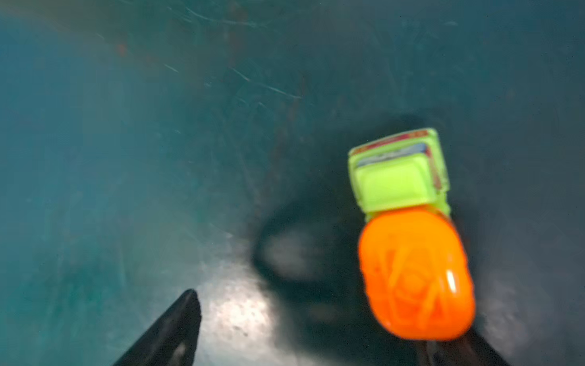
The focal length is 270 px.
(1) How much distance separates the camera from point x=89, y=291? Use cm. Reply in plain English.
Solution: Close to 15.2 centimeters.
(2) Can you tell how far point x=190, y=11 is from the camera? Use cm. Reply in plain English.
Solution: It's 12.4 centimeters away.
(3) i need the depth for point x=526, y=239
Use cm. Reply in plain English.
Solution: It's 8.9 centimeters away.
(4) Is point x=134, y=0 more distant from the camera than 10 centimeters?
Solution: Yes
